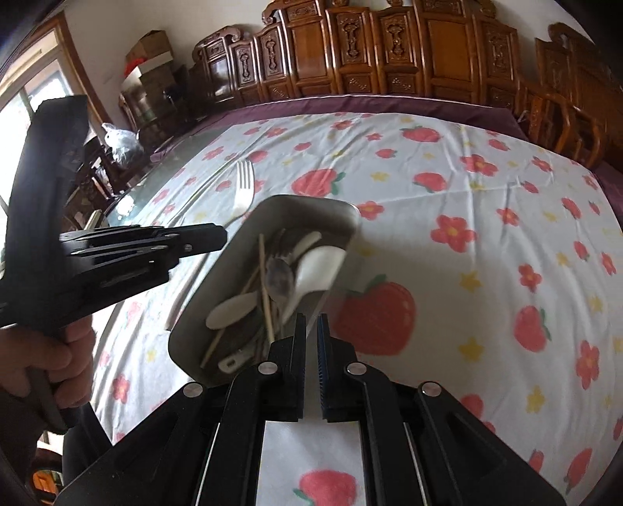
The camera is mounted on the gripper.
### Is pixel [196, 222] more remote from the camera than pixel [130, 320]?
yes

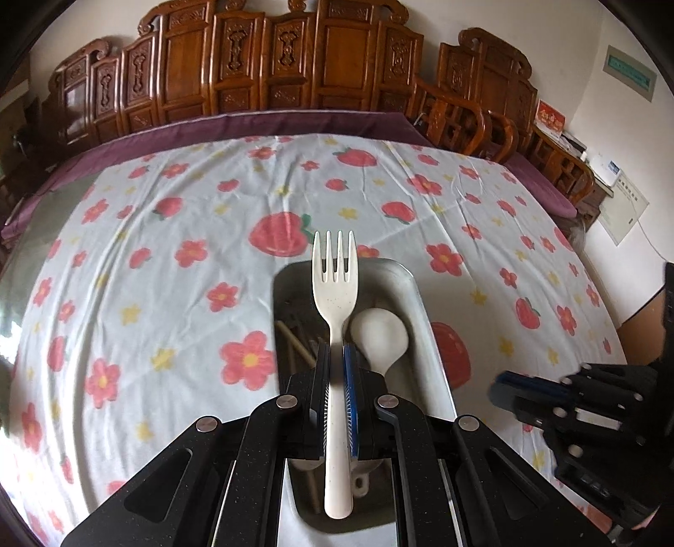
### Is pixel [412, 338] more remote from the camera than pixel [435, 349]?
yes

